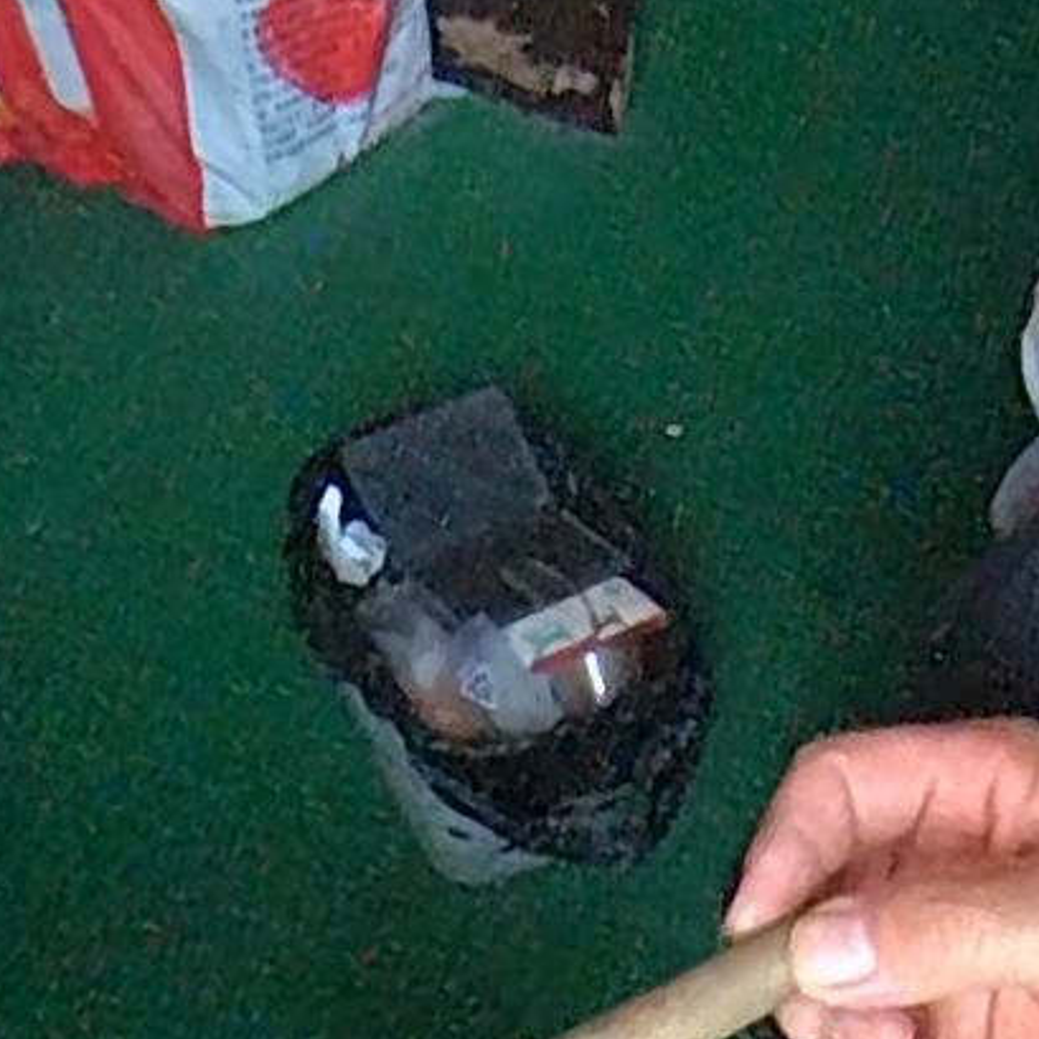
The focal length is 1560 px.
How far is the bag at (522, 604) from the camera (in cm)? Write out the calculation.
Edge pixels: (384, 416), (632, 861)
Real size ≈ 29.6 cm
Size in pixels = √((632 − 384)² + (861 − 416)²) = 509 px
Distance = focal length × real size / size in pixels = 1560 × 29.6 / 509 = 90.7 cm
